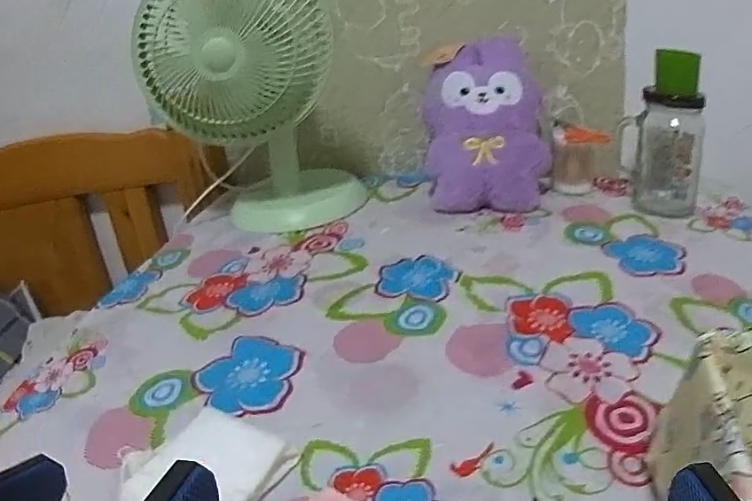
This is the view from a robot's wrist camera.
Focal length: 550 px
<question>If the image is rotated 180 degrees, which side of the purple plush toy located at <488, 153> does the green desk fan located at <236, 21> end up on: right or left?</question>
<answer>Right</answer>
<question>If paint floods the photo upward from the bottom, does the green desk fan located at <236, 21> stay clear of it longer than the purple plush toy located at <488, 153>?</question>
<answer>Yes</answer>
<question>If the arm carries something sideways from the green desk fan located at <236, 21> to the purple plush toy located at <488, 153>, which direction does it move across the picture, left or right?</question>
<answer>Right</answer>
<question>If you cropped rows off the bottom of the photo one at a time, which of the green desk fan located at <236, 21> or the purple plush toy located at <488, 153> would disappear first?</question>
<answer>The purple plush toy</answer>
